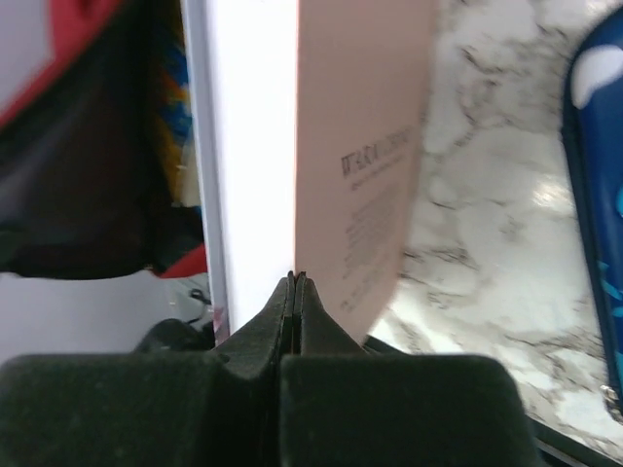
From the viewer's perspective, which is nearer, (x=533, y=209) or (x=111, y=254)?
(x=533, y=209)

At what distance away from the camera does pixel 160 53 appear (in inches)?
13.46

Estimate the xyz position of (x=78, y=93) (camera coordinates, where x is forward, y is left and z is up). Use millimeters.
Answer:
(240, 150, 90)

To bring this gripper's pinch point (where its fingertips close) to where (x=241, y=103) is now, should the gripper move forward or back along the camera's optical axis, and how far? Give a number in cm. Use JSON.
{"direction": "back", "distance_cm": 2.0}

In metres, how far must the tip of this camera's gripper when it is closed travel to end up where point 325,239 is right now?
0.022

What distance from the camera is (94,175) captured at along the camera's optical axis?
28.7 centimetres

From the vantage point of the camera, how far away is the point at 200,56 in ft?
0.429

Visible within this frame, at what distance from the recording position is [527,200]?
227 mm

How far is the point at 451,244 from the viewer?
10.81 inches

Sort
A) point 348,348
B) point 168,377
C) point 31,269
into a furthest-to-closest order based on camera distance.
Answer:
point 31,269 > point 348,348 > point 168,377

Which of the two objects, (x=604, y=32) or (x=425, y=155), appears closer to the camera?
(x=604, y=32)

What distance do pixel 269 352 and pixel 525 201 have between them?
0.208m

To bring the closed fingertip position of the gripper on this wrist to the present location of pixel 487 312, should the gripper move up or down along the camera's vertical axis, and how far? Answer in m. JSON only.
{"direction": "down", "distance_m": 0.036}

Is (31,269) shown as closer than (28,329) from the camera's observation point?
Yes

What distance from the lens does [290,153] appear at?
12.2 cm

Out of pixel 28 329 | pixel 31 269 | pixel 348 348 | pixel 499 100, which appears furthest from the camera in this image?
pixel 28 329

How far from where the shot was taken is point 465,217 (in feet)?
0.851

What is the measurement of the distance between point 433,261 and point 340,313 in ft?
0.421

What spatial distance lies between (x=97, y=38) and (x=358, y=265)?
0.220 m

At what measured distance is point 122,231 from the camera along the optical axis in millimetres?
344

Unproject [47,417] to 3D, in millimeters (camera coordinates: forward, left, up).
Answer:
(31, 22, -15)

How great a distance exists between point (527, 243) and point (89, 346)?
712 millimetres

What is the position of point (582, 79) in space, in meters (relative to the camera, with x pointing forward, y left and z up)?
(0.159, -0.113, 0.066)

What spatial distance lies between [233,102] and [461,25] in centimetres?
16.3

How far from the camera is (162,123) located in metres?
0.373

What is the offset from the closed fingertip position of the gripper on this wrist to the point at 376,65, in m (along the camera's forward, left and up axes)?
(0.008, -0.032, 0.090)

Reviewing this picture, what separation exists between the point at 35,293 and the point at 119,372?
0.700 metres
